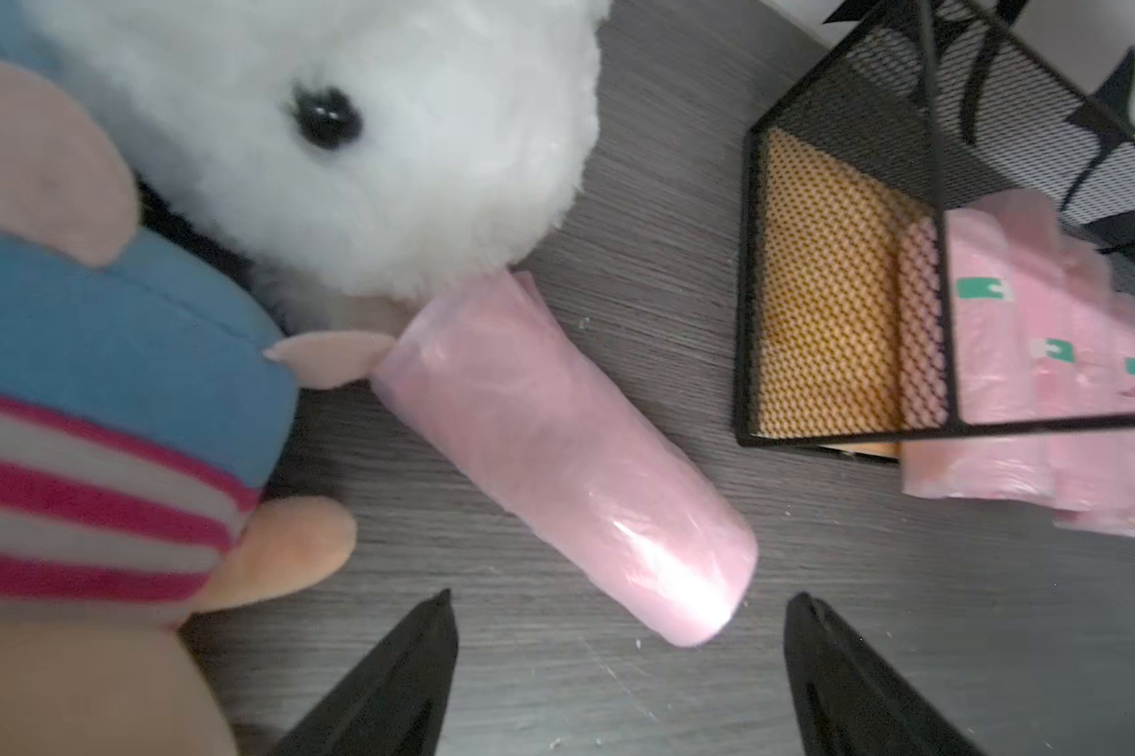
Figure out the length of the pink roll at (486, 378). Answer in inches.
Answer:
5.2
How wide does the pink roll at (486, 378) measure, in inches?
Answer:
1.8
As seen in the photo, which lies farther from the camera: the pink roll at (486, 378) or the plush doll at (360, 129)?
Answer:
pink roll
